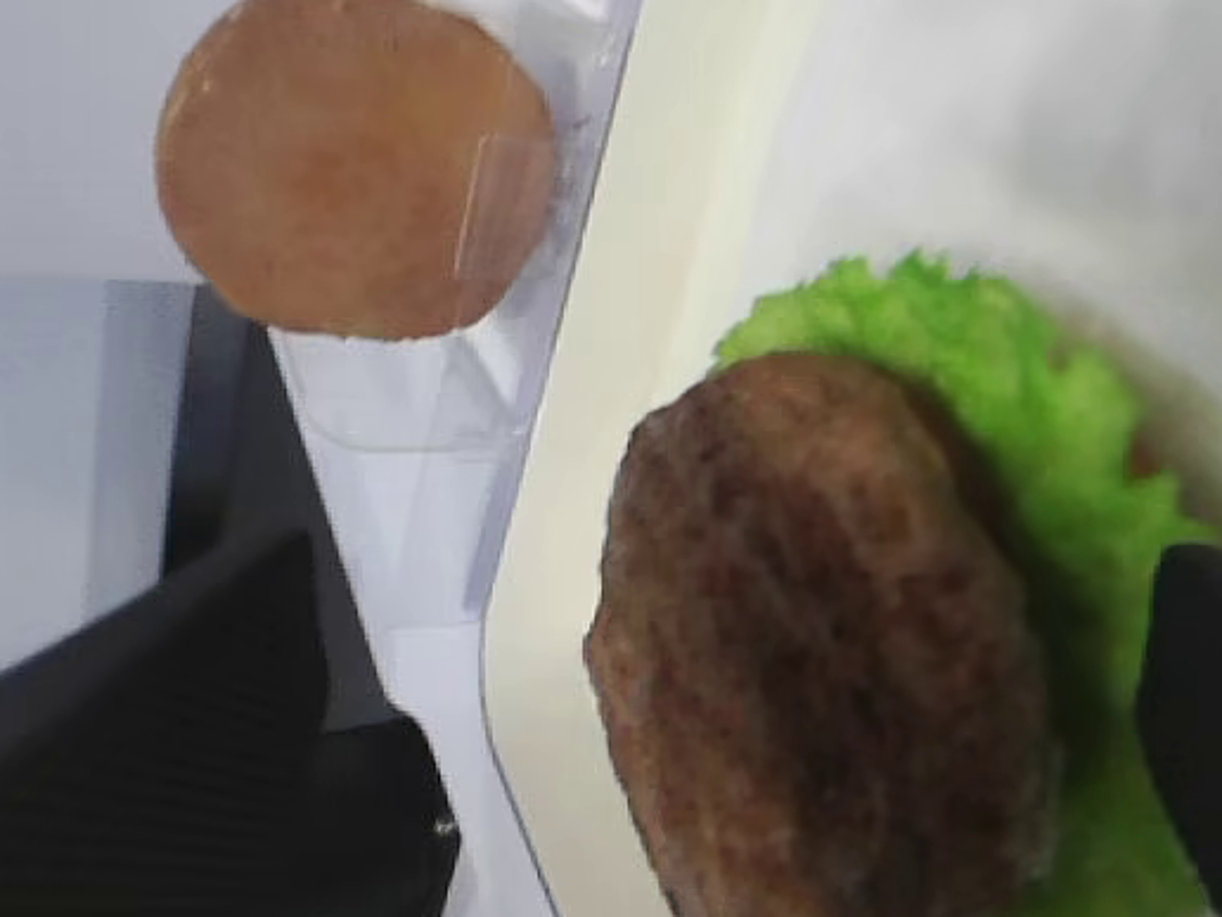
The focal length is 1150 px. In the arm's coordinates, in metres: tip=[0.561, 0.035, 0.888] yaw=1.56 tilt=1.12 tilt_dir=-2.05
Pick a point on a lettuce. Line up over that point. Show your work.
Lettuce: at (1045, 411)
Going straight down, the gripper lands at: (926, 580)
Error right in the image: about 0.002 m
Error up in the image: about 0.020 m
Image right, in the arm's axes = (cos(yaw), sin(yaw)) = (cos(1.56), sin(1.56)) = (0.011, 1.000)
Image up, in the arm's axes = (-sin(yaw), cos(yaw)) = (-1.000, 0.011)
Move = error right * image right + error up * image up = 0.002 * (0.011, 1.000) + 0.020 * (-1.000, 0.011) = (-0.020, 0.002) m
Target = tip + move = (0.561, 0.035) + (-0.020, 0.002) = (0.541, 0.037) m
Distance to move = sqrt((-0.020)^2 + 0.002^2) = 0.02010 m
Lined up before moving (within 0.02 m)? 0.02010 >= 0.02, so no
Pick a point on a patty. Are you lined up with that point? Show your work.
Patty: at (815, 664)
Going straight down, the gripper lands at: (926, 580)
Error right in the image: about -0.016 m
Error up in the image: about -0.012 m
Image right, in the arm's axes = (cos(yaw), sin(yaw)) = (cos(1.56), sin(1.56)) = (0.011, 1.000)
Image up, in the arm's axes = (-sin(yaw), cos(yaw)) = (-1.000, 0.011)
Move = error right * image right + error up * image up = -0.016 * (0.011, 1.000) + (-0.012) * (-1.000, 0.011) = (0.012, -0.016) m
Target = tip + move = (0.561, 0.035) + (0.012, -0.016) = (0.573, 0.019) m
Distance to move = sqrt(0.012^2 + (-0.016)^2) = 0.02000 m
Lined up (within 0.02 m)? 0.02000 >= 0.02, so no
